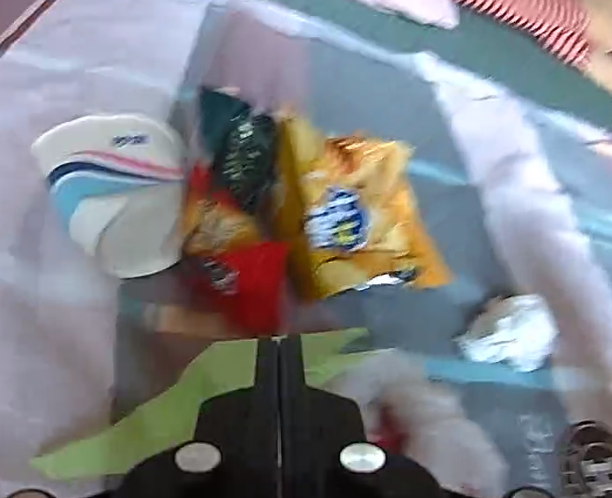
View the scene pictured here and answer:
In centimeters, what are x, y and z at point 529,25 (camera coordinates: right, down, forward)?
(47.5, -45.9, 99.9)

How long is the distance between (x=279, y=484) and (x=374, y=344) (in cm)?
22.6

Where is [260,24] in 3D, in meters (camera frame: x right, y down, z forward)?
(-0.047, -0.240, 0.545)

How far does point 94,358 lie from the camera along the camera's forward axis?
0.745 ft

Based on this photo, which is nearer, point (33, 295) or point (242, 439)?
point (242, 439)

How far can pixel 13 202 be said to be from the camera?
0.266 meters

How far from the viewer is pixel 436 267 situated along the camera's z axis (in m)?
0.349

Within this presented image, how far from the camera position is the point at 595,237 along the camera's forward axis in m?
0.492

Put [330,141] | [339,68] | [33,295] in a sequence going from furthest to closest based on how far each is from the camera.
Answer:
[339,68], [330,141], [33,295]

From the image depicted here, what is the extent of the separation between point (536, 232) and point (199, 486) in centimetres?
44.1

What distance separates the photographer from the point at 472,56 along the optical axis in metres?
0.754

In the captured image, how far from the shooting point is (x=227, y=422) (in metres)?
0.088

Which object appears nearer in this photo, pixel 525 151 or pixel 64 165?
pixel 64 165

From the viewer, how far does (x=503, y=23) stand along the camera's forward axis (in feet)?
3.297

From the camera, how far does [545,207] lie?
487 millimetres

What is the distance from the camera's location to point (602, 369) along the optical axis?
1.162 feet

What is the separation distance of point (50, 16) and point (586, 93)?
90.8 centimetres

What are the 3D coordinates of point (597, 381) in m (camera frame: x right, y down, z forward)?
(0.211, 0.097, 0.344)

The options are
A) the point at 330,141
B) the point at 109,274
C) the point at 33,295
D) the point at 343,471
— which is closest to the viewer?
the point at 343,471

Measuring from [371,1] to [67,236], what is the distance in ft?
2.076

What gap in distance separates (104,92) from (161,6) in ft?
0.628

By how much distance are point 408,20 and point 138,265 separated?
2.147ft

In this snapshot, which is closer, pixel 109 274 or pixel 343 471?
pixel 343 471
